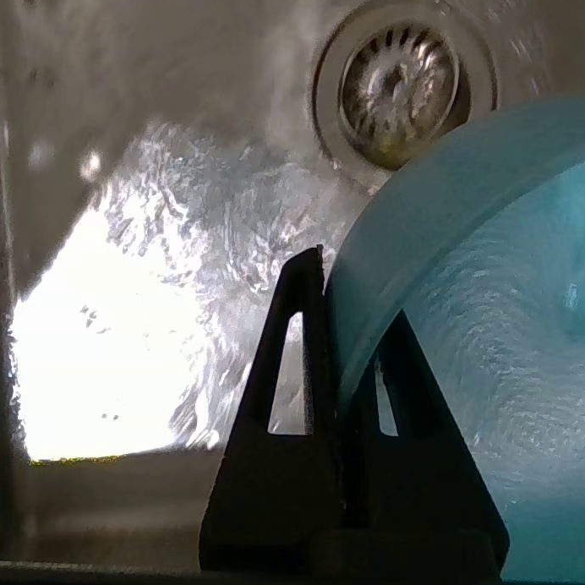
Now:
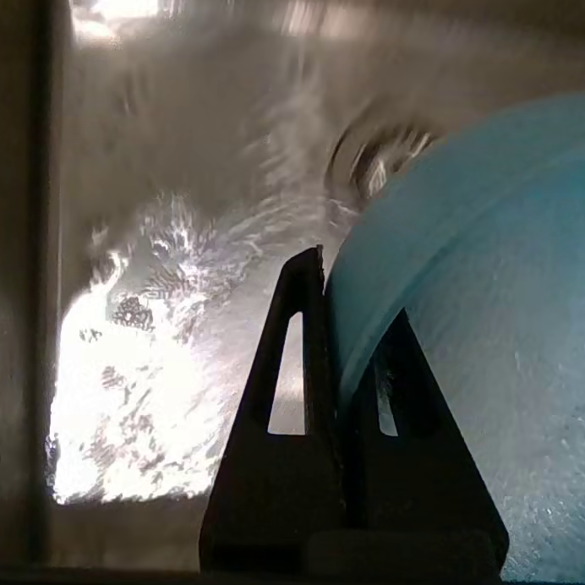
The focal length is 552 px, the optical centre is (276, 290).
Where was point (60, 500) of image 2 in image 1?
[33, 458]
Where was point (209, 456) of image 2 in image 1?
[192, 407]
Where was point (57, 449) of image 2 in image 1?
[24, 405]
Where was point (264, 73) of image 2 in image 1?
out of view
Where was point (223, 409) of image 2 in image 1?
[205, 357]
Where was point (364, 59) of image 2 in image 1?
out of view
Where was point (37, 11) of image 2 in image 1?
out of view
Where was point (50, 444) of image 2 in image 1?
[16, 400]
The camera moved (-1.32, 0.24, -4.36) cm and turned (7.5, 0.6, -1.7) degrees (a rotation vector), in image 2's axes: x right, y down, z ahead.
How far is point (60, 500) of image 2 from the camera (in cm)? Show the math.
Match in image 1: (33, 458)
Lens distortion: small
Corrected for the turn = (33, 458) rotated by (-7.5, -0.6, 1.7) degrees = (7, 534)
Shift in x = 7 - 60 = -53 px
Pixels from centre = 7 - 276 = -269 px
Depth = (focal length × move right - pixels from centre × move ahead) / shift = (552 × (-1.32) - (-269) × (-4.36)) / (-53) = (-728.64 - 1172.84) / (-53) = -1901.48 / (-53) = 35.9 cm
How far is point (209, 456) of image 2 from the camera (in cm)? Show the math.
Match in image 1: (192, 407)
Lens distortion: small
Corrected for the turn = (192, 407) rotated by (-7.5, -0.6, 1.7) degrees = (178, 483)
Shift in x = 178 - 209 = -31 px
Pixels from centre = 178 - 276 = -98 px
Depth = (focal length × move right - pixels from centre × move ahead) / shift = (552 × (-1.32) - (-98) × (-4.36)) / (-31) = (-728.64 - 427.28) / (-31) = -1155.92 / (-31) = 37.3 cm
